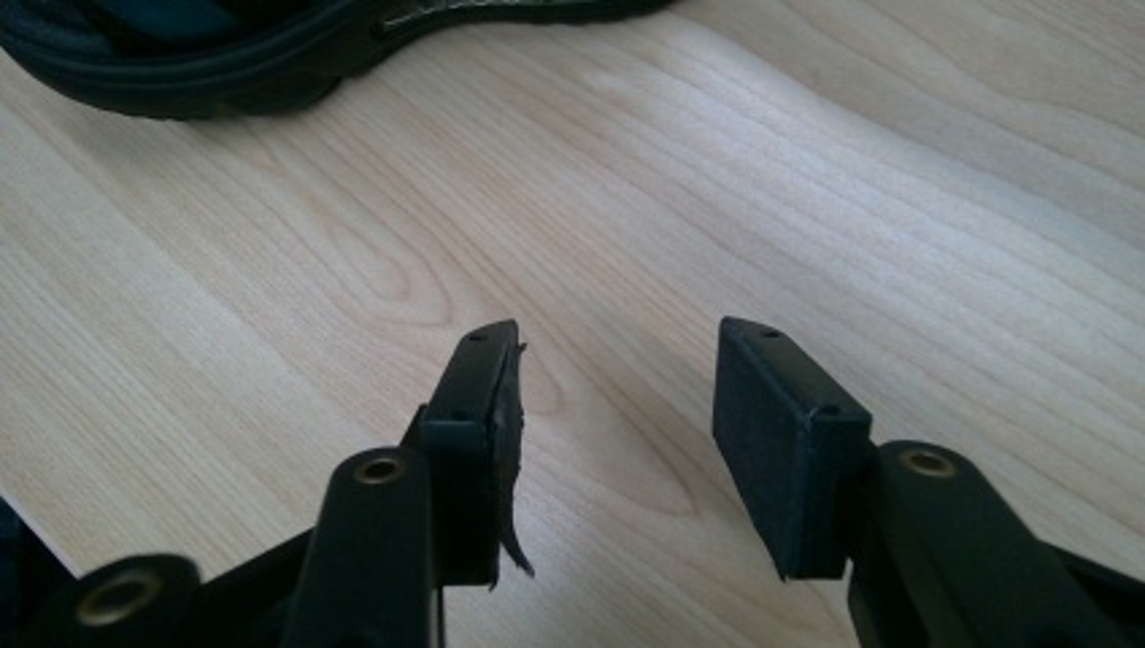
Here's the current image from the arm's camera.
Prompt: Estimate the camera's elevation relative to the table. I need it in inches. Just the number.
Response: 5.6

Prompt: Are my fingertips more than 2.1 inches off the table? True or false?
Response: False.

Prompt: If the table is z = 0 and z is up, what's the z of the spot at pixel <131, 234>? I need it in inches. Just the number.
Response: 0.0

